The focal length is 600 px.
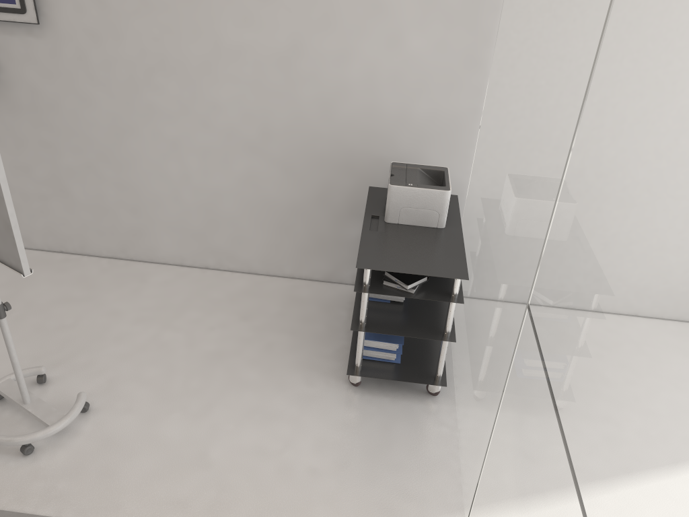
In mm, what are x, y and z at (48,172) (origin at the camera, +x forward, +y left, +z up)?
(4161, 2067, 598)

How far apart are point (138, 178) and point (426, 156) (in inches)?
77.3

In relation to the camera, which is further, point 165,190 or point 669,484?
point 165,190

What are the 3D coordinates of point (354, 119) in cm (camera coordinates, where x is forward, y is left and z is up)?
(374, -6, 87)

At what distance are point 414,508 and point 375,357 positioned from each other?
0.91 m

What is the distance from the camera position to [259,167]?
13.0 feet

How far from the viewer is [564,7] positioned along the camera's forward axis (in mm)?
2011

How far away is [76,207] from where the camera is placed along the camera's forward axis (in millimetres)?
4284

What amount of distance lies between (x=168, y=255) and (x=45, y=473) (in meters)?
1.89

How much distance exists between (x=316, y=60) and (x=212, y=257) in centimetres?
164

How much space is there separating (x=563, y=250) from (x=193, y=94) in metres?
2.77

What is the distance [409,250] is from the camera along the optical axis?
3.18 metres

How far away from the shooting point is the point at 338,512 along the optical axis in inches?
109

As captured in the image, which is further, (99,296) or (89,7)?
(99,296)

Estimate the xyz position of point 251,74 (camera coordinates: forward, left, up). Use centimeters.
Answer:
(365, 57, 113)

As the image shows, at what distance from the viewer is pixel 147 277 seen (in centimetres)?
430

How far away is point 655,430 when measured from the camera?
1.08 m

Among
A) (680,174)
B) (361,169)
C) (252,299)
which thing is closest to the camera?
(680,174)

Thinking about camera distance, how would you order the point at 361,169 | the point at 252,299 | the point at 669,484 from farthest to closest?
the point at 252,299 → the point at 361,169 → the point at 669,484

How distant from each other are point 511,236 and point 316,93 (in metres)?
1.76

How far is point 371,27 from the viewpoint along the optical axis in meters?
3.44

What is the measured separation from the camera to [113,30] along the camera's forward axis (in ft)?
11.8

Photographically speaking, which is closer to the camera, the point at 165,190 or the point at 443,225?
the point at 443,225
